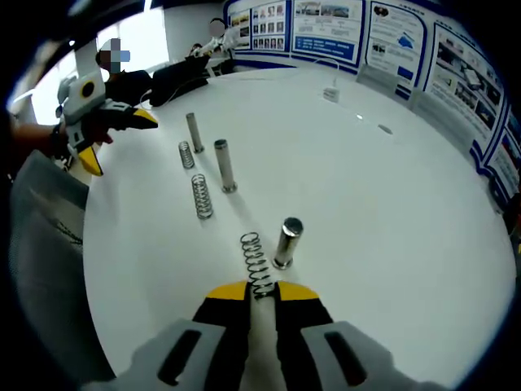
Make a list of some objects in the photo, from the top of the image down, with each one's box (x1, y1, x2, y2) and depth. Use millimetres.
gray chair: [357, 64, 398, 98]; 1117 mm
white power adapter: [323, 77, 339, 103]; 353 mm
silver metal pin: [186, 112, 204, 154]; 190 mm
silver metal pin: [214, 139, 238, 193]; 134 mm
silver metal pin: [273, 217, 304, 270]; 87 mm

